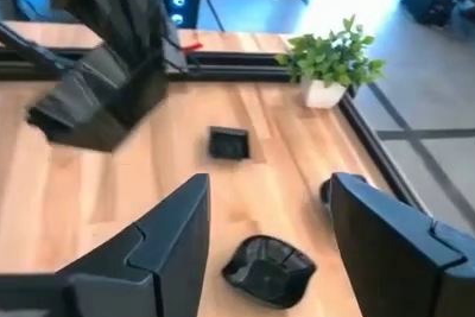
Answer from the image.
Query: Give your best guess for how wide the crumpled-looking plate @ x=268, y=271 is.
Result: 8.9 cm
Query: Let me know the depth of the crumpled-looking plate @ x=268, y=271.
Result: 44.4 cm from the camera.
